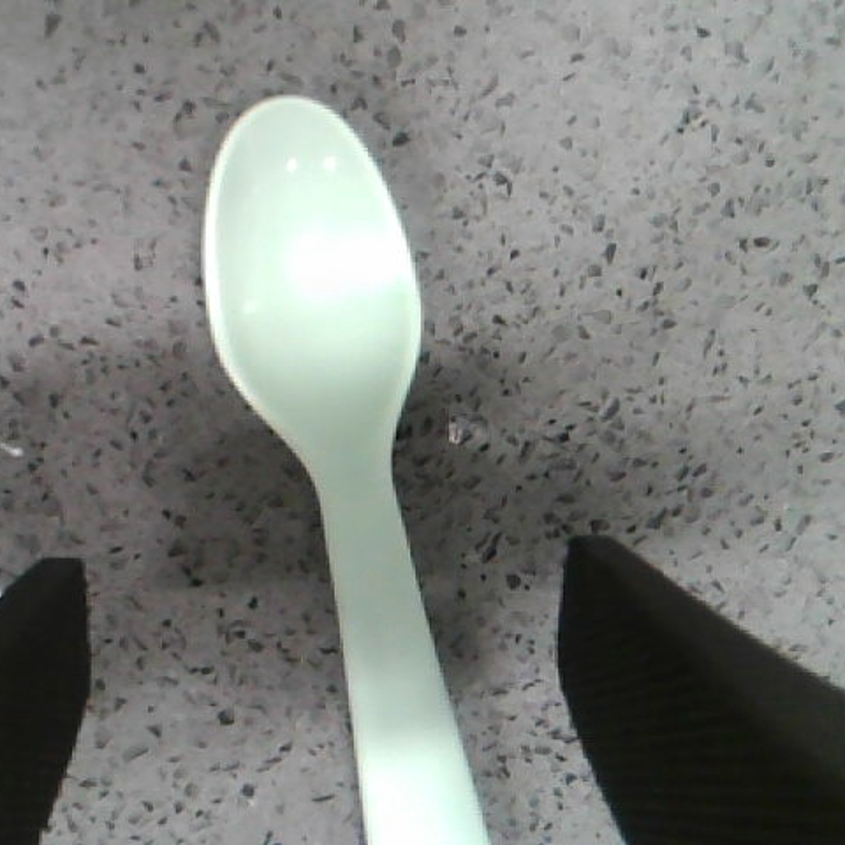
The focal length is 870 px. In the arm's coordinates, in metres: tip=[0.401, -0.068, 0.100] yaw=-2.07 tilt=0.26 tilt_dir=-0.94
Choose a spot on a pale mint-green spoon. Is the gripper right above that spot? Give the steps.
Pale mint-green spoon: at (312, 333)
Spot straight below the gripper: (297, 540)
Offset right in the image ≈ 0.001 m
Offset up in the image ≈ 0.036 m
Image right, in the arm's axes = (cos(yaw), sin(yaw)) = (cos(-2.07), sin(-2.07)) = (-0.479, -0.878)
Image up, in the arm's axes = (-sin(yaw), cos(yaw)) = (0.878, -0.479)
Move = offset right × image right + offset up × image up = 0.001 × (-0.479, -0.878) + 0.036 × (0.878, -0.479) = (0.031, -0.018) m
Goal = tip + move = (0.401, -0.068) + (0.031, -0.018) = (0.432, -0.086) m
Distance to move = √(0.031² + (-0.018)²) = 0.036 m
Lined up (within 0.02 m)? 0.036 ≥ 0.02, so no
